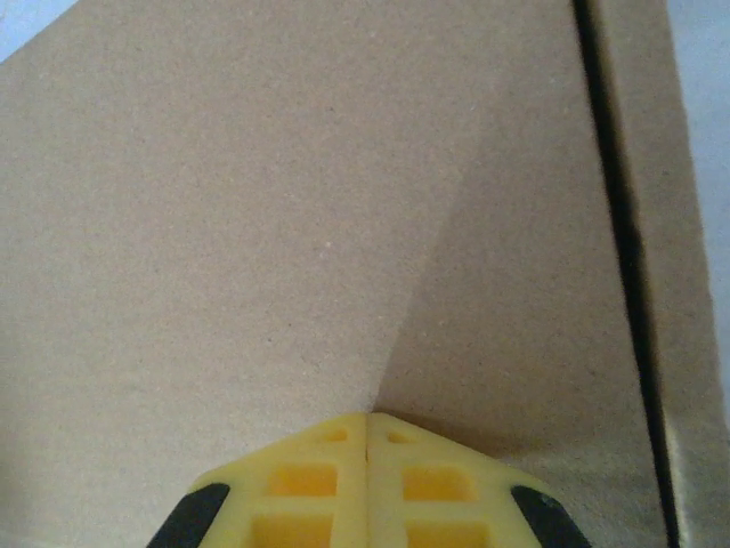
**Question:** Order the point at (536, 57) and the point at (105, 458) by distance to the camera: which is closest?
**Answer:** point at (536, 57)

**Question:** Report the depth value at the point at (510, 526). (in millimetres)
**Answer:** 56

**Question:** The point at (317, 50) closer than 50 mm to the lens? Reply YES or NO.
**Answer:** NO

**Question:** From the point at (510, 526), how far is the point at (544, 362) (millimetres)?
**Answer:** 29

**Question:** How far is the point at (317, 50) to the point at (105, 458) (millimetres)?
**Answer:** 143

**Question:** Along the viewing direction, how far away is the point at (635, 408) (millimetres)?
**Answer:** 72

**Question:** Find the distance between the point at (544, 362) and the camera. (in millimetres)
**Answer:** 77

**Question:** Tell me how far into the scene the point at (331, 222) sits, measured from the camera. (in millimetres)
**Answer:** 92

